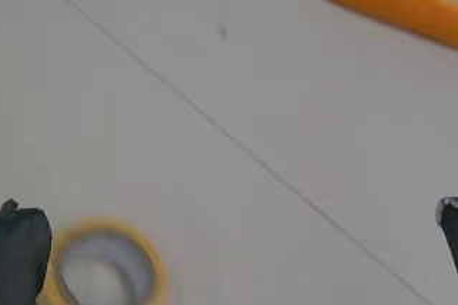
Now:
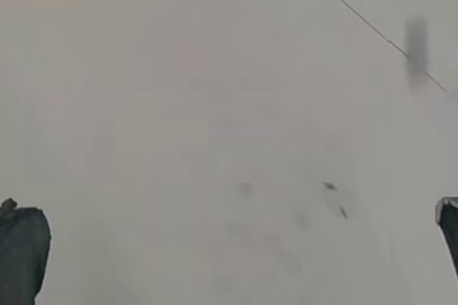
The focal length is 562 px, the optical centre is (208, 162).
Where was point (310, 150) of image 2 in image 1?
out of view
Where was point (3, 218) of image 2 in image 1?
on the gripper
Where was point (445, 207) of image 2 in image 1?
on the gripper
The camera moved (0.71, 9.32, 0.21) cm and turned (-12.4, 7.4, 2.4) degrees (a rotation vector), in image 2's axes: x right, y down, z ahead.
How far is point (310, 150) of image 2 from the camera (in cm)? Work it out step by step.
Match in image 1: out of view, so can't triangulate
Depth: about 23.7 cm
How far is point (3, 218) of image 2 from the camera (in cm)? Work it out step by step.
Match in image 1: it moves with the camera, so can't triangulate
Depth: about 8.5 cm
